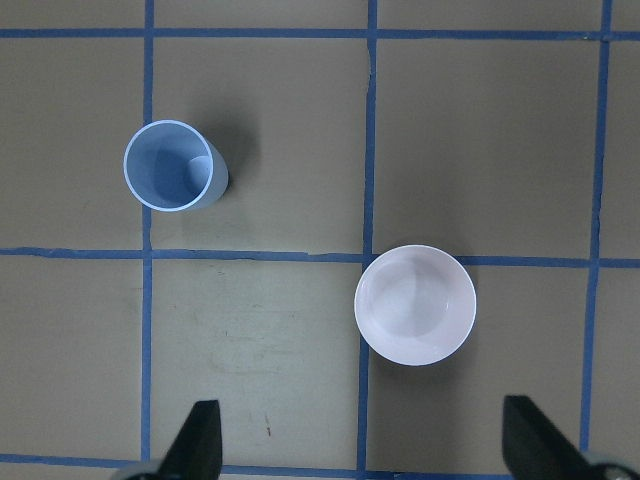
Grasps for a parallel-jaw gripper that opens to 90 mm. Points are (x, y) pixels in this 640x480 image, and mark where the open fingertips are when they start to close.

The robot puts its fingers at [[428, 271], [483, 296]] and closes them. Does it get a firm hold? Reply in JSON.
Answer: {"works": false, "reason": "slips"}

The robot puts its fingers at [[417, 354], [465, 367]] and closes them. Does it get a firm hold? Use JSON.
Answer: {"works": false, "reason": "finger_hits_object"}

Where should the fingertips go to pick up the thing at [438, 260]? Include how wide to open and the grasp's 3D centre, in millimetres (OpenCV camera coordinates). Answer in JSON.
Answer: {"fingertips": [[432, 296], [482, 281]], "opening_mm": 54, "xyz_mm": [139, 48, 478]}

